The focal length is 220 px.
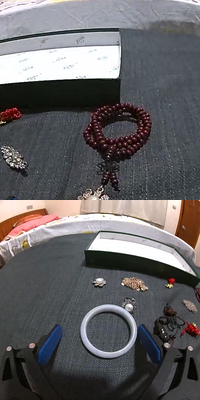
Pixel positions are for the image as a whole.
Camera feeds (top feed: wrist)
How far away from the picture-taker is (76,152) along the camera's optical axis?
0.607 ft

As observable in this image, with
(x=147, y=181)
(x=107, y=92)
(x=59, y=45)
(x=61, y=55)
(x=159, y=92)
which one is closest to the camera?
(x=147, y=181)

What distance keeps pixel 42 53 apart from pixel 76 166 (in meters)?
0.29

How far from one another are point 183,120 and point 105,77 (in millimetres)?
129

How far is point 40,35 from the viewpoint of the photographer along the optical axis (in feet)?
1.34

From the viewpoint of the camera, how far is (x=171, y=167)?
0.16 meters

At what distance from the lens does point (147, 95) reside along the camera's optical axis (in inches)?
10.06

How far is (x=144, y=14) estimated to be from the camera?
58.1cm

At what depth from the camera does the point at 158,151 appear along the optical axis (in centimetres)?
17.8

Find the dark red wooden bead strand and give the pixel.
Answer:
(117, 129)

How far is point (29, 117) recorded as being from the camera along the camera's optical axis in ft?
0.76

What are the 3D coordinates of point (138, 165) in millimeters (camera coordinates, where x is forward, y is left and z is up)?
(167, -31, -53)

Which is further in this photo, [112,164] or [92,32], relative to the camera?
[92,32]

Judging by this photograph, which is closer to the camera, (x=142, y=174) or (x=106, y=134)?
(x=142, y=174)

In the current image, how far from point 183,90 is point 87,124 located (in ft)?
0.44

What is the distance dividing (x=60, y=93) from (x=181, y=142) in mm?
134

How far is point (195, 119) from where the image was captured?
0.21 m

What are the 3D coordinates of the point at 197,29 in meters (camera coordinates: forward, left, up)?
(0.580, -0.284, 0.223)
